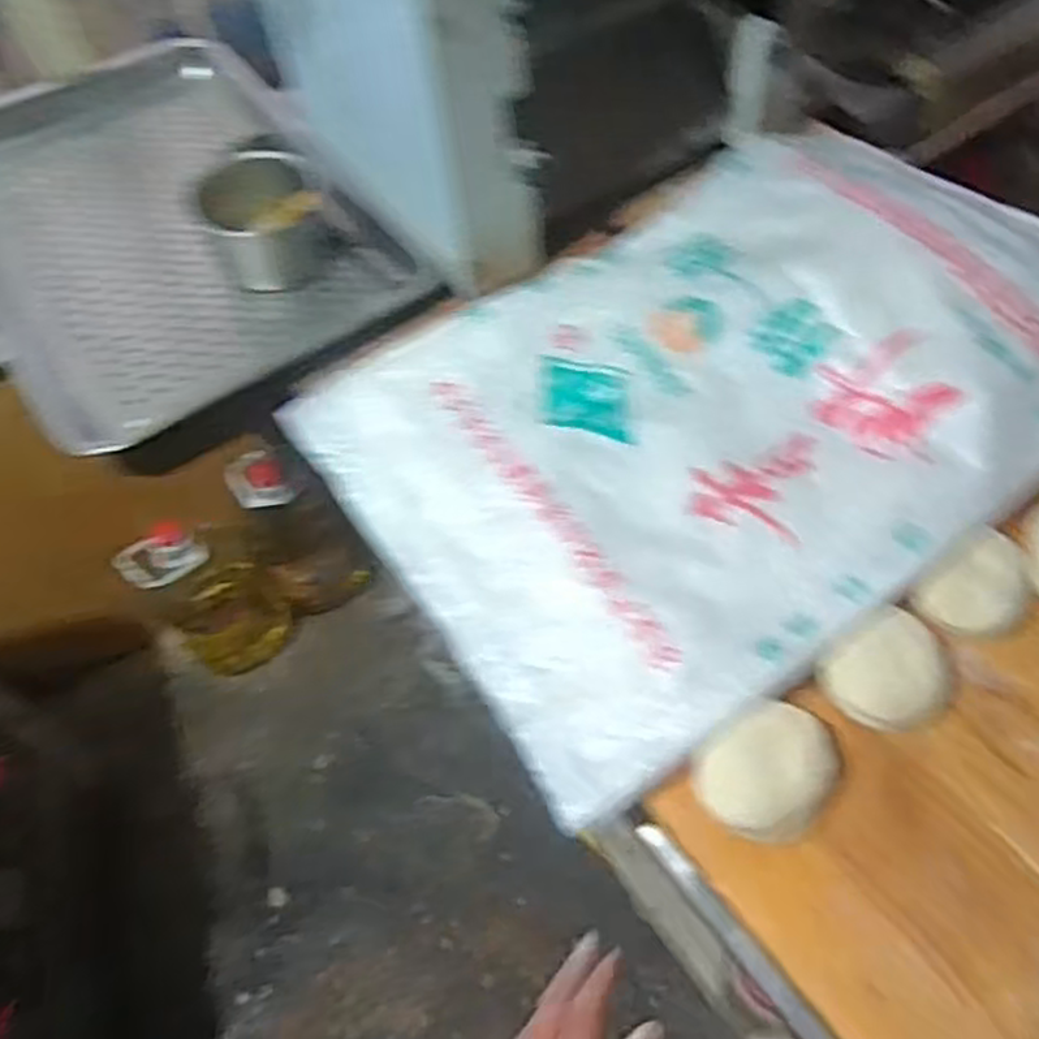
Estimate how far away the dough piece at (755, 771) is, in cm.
67.6
